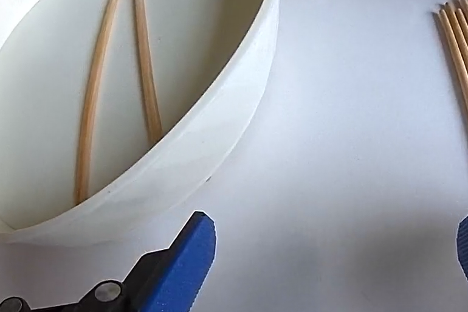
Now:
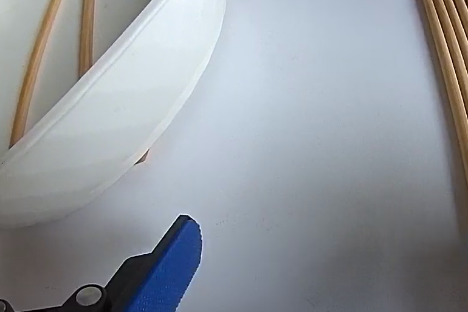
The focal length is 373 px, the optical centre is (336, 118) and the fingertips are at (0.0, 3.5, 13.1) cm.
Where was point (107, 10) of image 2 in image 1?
[161, 42]
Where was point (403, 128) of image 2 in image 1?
[429, 152]
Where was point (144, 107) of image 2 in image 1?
[218, 139]
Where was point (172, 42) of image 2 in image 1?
[247, 83]
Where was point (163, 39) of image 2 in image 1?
[242, 83]
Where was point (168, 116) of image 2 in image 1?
[232, 145]
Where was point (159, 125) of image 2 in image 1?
[225, 153]
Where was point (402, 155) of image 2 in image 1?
[429, 177]
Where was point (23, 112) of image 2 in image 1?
[87, 141]
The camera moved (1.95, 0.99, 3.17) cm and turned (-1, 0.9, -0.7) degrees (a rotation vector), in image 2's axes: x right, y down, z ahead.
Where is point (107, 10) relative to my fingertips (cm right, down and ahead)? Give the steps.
In image 1: (161, 42)
Lens distortion: too large to triangulate
Estimated depth: about 18.5 cm
Right of the camera: about -13.7 cm
Down from the camera: about -6.4 cm
From the fingertips = (right, down, depth) - fingertips = (-13.7, -6.4, 18.5) - (0.0, 3.5, 13.1) = (-13.7, -9.9, 5.4) cm
Between the fingers? no
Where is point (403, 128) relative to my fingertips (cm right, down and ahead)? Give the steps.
In image 1: (429, 152)
Lens distortion: too large to triangulate
Estimated depth: about 18.0 cm
Right of the camera = (x - centre x) * depth / focal length = (403 - 336) * 18.0 / 373 = 3.2 cm
Down from the camera = (y - centre y) * depth / focal length = (128 - 118) * 18.0 / 373 = 0.5 cm
From the fingertips = (right, down, depth) - fingertips = (3.2, 0.5, 18.0) - (0.0, 3.5, 13.1) = (3.2, -3.0, 4.9) cm
Between the fingers? no
